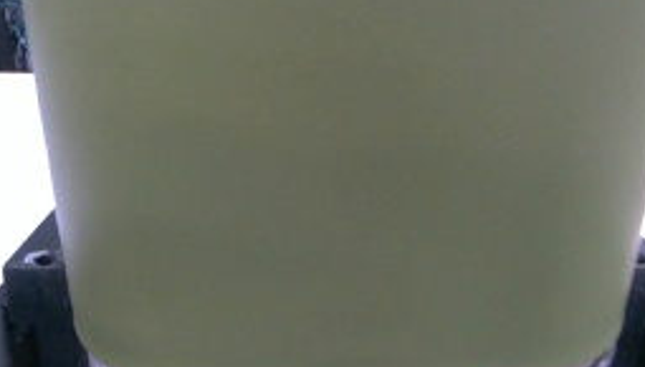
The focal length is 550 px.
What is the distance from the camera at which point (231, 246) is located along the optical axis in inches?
2.04

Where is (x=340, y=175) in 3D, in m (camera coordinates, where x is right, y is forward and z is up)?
(0.001, 0.050, 0.001)

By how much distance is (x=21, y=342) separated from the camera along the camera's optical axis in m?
0.070

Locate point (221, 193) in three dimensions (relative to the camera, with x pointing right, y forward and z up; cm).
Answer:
(-0.9, 5.0, -0.1)

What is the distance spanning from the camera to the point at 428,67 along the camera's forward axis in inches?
1.87

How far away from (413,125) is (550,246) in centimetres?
1.8

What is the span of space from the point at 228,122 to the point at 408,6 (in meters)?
0.018

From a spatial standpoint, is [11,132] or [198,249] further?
[11,132]

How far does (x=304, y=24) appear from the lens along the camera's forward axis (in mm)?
45

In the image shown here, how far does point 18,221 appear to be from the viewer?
0.769 feet

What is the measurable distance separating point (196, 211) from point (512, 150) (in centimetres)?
2.9

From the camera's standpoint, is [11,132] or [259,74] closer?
[259,74]

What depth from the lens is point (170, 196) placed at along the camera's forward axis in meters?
0.050

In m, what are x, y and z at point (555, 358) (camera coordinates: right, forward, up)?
(0.024, 0.060, -0.018)

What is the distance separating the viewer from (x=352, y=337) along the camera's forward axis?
5.6 centimetres

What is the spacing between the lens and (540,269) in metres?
0.056

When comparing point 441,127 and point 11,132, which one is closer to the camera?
point 441,127

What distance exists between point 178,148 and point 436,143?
0.023 meters

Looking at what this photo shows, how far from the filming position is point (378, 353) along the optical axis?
2.25 inches

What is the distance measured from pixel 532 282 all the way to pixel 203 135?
0.114ft
